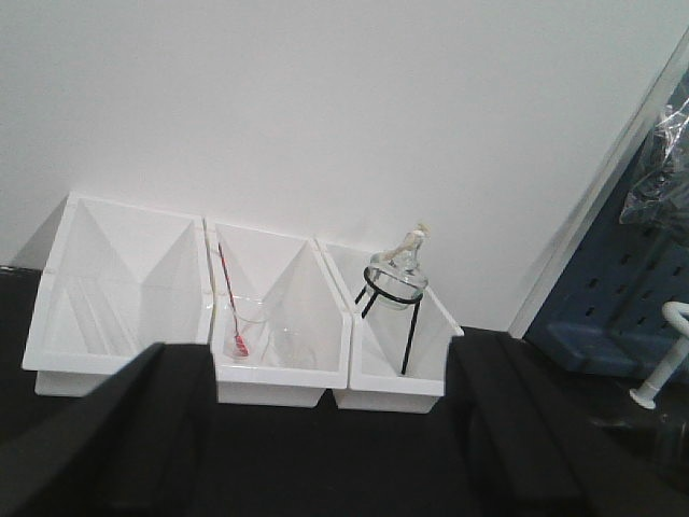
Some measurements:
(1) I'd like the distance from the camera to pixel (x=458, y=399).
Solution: 0.104 m.
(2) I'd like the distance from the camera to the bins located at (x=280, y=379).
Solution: 0.552 m.
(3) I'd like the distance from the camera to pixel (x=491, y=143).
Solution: 0.760 m.
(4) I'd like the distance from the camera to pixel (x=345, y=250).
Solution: 0.771 m.
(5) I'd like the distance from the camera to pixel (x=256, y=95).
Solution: 0.633 m.
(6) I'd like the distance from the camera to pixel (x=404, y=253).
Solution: 0.659 m.
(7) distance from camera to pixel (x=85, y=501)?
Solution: 0.070 m.
